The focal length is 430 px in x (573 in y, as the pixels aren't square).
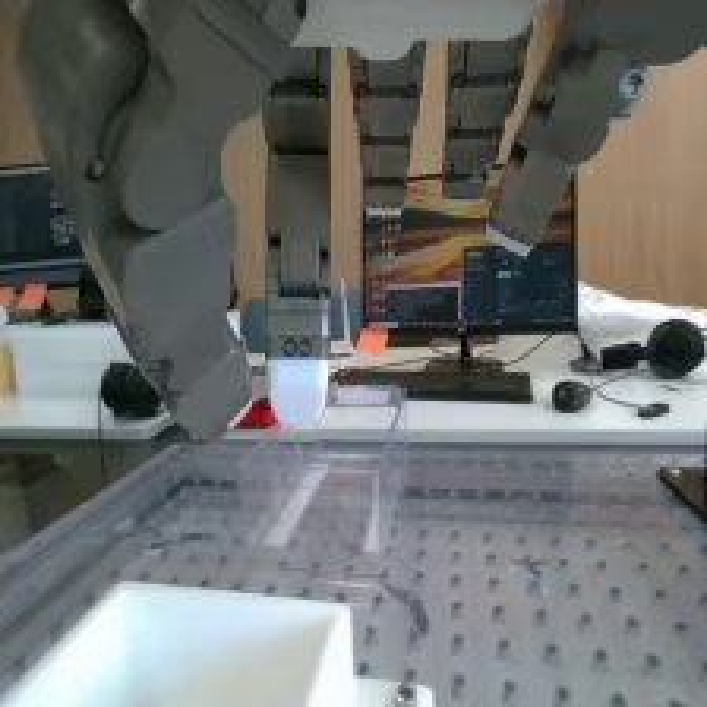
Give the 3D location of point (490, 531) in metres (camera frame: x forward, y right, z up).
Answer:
(0.334, 0.103, -0.105)

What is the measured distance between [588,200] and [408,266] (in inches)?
67.28

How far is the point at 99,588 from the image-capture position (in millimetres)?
299

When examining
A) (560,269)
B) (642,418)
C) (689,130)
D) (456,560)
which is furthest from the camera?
(689,130)

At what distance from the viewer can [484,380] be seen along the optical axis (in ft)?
3.165

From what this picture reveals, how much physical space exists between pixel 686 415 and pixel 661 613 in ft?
2.068

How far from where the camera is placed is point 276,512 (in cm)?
33.7

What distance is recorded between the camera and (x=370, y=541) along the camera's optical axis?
0.308 m

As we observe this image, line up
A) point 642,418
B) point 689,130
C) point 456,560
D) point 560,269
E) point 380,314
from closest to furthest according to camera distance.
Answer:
point 456,560
point 642,418
point 560,269
point 380,314
point 689,130

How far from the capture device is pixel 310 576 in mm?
299

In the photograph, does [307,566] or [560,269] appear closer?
[307,566]

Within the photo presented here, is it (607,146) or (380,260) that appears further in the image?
(607,146)

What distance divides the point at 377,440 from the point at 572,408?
489mm

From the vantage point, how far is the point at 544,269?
3.356 ft

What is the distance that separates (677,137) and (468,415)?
7.465 ft

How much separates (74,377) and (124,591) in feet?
3.458

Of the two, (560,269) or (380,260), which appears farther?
(380,260)

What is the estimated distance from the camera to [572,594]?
0.265 meters

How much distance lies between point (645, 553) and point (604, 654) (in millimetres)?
102

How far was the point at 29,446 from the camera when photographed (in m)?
0.893

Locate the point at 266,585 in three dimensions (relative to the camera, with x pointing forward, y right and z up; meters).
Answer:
(0.292, -0.062, -0.119)

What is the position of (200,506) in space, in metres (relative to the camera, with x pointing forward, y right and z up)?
(0.398, -0.146, -0.108)

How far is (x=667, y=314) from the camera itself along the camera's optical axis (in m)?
1.050
